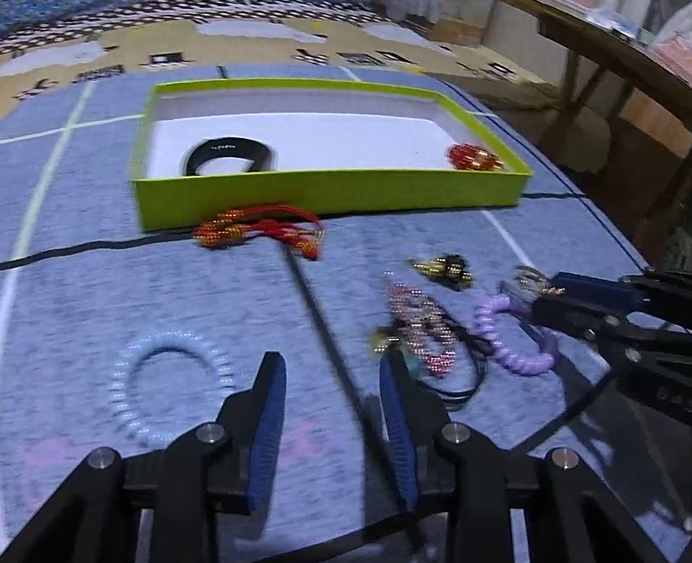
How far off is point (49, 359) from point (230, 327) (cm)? 8.7
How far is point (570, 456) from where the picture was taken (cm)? 6.7
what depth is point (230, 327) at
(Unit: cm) 15.6
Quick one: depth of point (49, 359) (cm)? 12.0
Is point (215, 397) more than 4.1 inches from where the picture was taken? yes
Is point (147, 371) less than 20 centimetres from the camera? yes
